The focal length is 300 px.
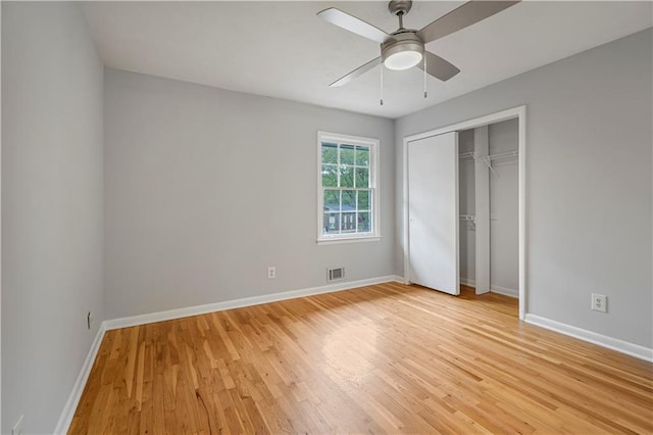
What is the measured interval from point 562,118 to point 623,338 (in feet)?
6.28

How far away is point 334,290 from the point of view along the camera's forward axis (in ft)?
13.4

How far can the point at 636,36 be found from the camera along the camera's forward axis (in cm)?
230

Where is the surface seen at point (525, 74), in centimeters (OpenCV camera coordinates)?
(199, -143, 297)

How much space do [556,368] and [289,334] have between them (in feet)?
6.82

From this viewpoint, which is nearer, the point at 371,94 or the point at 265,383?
the point at 265,383

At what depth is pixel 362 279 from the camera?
14.4ft

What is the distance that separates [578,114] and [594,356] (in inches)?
79.5

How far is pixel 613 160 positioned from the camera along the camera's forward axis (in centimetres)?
244

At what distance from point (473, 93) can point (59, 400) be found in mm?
4353

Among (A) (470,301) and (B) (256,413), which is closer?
(B) (256,413)

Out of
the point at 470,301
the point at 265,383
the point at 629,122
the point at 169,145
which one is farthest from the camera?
the point at 470,301

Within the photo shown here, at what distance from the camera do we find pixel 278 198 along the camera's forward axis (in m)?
3.69

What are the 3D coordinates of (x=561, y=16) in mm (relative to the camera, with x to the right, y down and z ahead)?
(1661, -1416, 2100)

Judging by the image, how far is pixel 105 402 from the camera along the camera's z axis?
1.78 meters

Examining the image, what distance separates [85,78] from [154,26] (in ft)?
2.05

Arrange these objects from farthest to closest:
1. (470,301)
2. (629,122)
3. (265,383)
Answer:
(470,301) → (629,122) → (265,383)

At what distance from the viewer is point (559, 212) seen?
9.06ft

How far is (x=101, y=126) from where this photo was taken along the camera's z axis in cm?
271

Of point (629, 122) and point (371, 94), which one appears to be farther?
point (371, 94)

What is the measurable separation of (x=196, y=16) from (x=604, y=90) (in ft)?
10.7

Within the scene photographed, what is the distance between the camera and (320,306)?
3.48 metres

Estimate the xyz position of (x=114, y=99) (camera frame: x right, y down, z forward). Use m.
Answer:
(-2.02, -1.12, 2.83)
